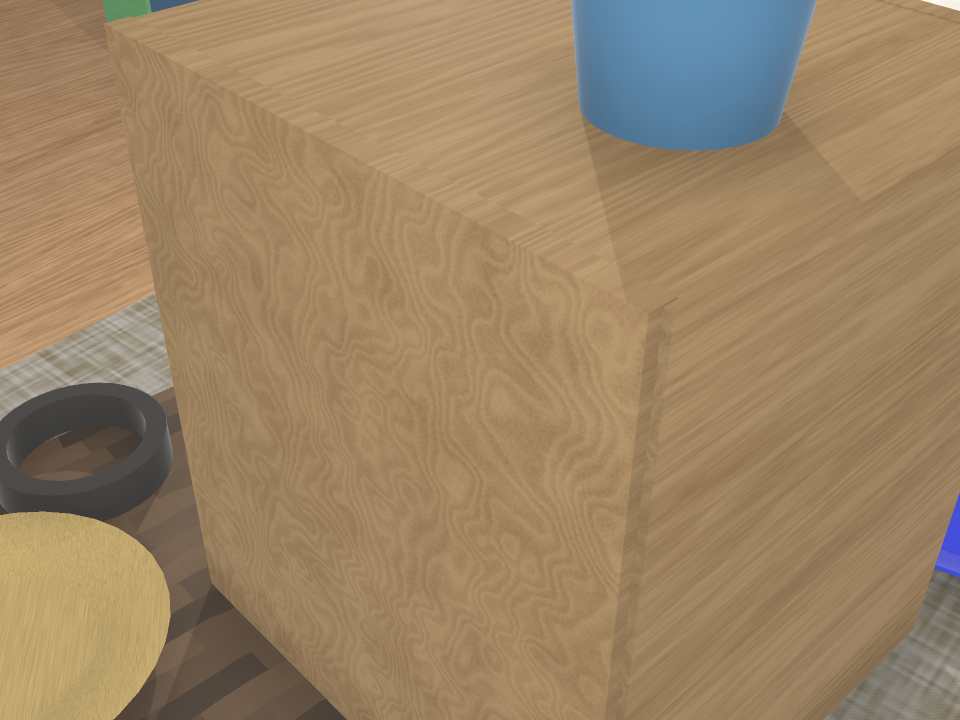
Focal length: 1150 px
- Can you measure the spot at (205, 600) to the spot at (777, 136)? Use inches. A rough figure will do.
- 15 in
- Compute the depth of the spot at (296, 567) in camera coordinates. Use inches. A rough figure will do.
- 20 in
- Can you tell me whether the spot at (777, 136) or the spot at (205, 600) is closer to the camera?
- The spot at (777, 136)
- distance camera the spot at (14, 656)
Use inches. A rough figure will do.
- 22 in
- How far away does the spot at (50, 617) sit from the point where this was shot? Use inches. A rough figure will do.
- 22 in
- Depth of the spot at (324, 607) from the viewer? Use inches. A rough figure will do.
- 19 in
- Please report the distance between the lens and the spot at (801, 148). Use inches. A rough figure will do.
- 13 in
